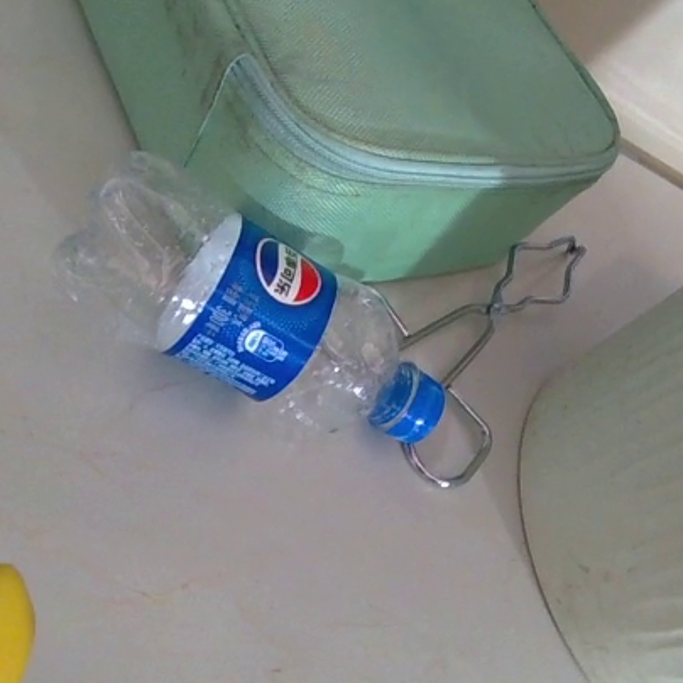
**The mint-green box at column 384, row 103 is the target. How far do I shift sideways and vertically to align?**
right by 1.0 centimeters; up by 4.7 centimeters

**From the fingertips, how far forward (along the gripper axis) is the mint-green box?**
19.3 centimeters

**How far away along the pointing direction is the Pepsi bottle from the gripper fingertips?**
13.1 centimeters

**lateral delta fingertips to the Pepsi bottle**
left by 4.3 centimeters

